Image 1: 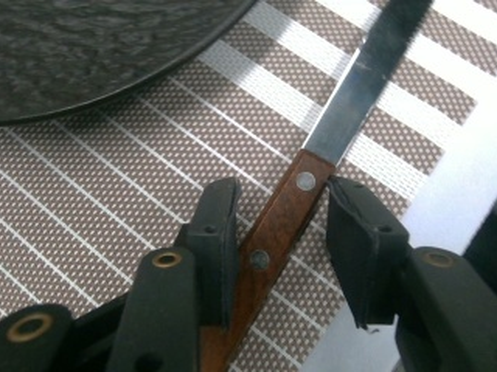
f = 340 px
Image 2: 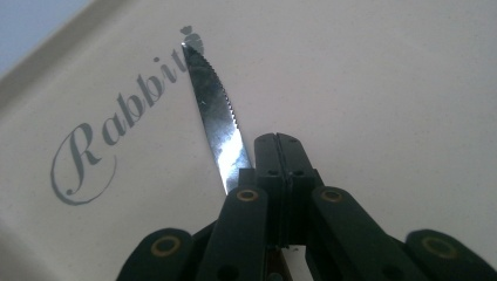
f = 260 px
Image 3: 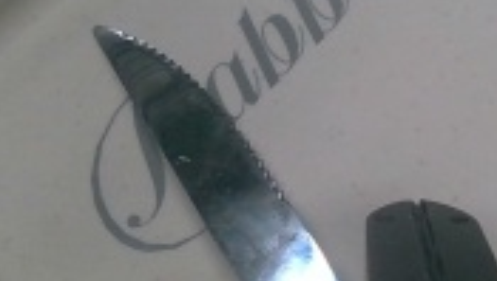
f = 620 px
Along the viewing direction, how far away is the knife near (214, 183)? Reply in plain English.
About 4.8 in from the camera.
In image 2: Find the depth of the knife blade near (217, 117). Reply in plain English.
Looks like 4.8 in.
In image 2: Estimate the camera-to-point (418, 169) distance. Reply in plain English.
Looks like 4.6 in.
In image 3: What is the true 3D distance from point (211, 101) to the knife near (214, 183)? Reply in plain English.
My estimate is 0.7 in.
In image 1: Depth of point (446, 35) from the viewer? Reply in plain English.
Estimated at 4.9 in.
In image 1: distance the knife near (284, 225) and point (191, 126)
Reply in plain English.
Approximately 2.0 in.
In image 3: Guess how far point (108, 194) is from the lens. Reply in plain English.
It's roughly 5.0 in from the lens.
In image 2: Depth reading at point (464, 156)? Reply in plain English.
Depth: 4.7 in.
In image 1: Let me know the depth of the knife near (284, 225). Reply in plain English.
3.8 in from the camera.
